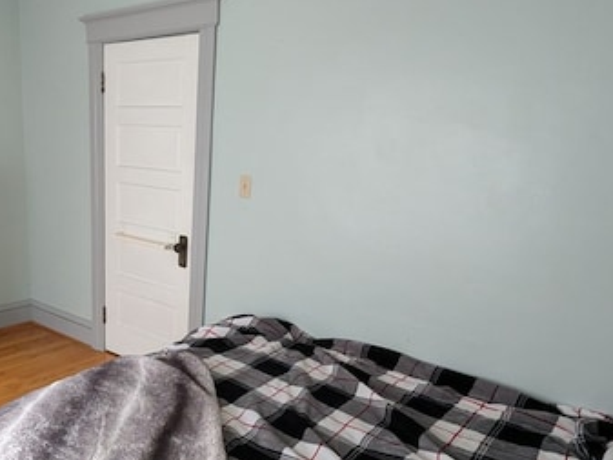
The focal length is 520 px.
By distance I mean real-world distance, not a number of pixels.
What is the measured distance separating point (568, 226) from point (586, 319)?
0.33 meters

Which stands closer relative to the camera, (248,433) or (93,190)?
(248,433)

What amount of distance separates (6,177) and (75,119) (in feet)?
2.51

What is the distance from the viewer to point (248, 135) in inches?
101

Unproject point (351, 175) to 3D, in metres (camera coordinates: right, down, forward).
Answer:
(0.17, -0.22, 2.34)

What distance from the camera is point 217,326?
2.33m

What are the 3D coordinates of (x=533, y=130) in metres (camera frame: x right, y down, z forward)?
(0.74, -0.33, 2.03)

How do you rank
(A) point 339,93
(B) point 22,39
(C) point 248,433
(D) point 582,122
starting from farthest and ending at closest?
(B) point 22,39
(A) point 339,93
(D) point 582,122
(C) point 248,433

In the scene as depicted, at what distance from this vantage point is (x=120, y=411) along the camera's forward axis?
1.38 meters

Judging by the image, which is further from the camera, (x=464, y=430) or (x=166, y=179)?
(x=166, y=179)

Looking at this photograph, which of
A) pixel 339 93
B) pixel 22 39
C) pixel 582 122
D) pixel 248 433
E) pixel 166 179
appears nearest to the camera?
pixel 248 433

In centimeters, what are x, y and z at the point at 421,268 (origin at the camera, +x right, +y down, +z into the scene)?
(44, 17, 225)

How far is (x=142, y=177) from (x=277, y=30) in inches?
44.4

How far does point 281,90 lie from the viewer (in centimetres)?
247

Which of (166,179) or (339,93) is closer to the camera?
(339,93)

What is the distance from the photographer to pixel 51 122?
3356mm

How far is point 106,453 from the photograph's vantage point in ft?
4.02

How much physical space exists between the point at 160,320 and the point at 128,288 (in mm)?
338

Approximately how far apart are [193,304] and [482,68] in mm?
1743

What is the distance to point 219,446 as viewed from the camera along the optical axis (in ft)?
4.50

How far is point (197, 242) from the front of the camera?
9.04 ft

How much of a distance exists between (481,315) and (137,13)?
2303 millimetres

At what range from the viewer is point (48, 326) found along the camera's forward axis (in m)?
3.59
